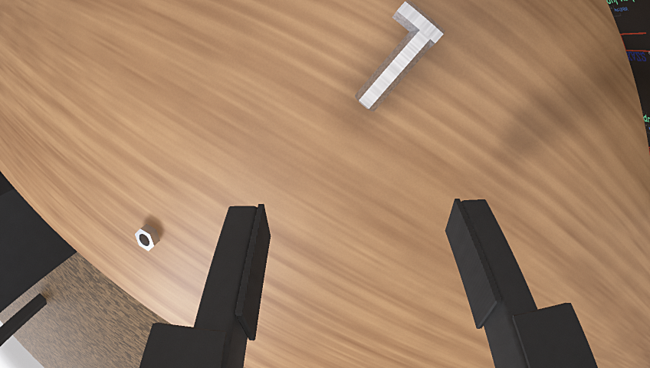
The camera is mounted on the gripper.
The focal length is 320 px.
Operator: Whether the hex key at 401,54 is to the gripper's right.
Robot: Yes
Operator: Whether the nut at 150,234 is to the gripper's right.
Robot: No
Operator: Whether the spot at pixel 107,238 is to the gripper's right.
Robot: No
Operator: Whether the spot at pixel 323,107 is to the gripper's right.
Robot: No
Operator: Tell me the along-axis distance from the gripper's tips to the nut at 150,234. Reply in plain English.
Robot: About 0.029 meters.
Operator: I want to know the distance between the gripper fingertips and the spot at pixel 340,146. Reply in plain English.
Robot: 0.036 meters in a straight line.
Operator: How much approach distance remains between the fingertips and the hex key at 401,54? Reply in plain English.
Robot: Looks like 0.034 meters.
